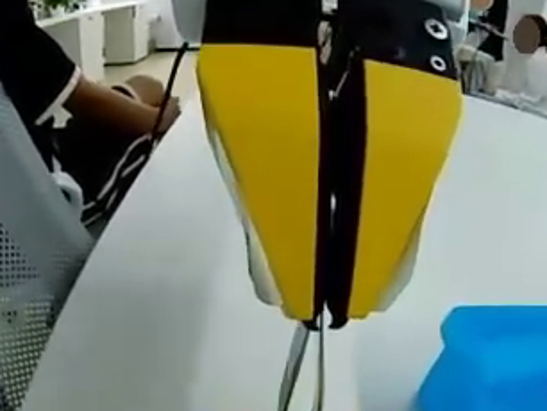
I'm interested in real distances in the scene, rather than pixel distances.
Point column 546, row 50 and point column 406, row 140 sit about 8.0 feet from each other.
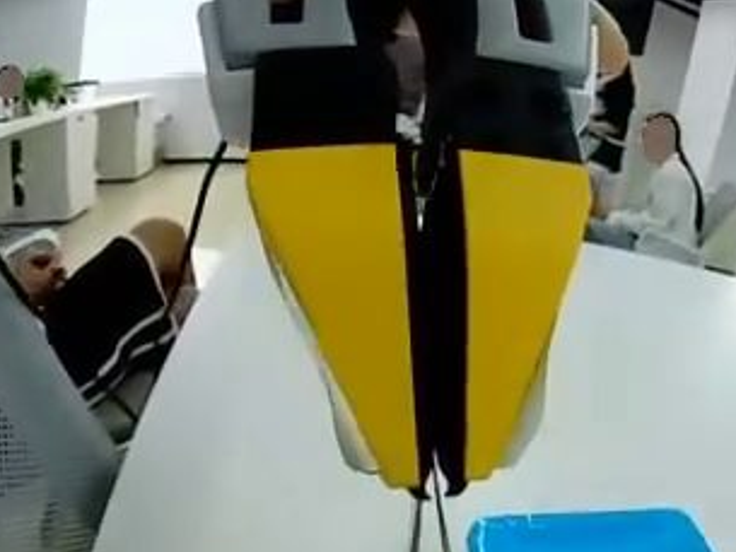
Point column 249, row 54 and point column 732, row 68 sit about 15.0 feet from each other.
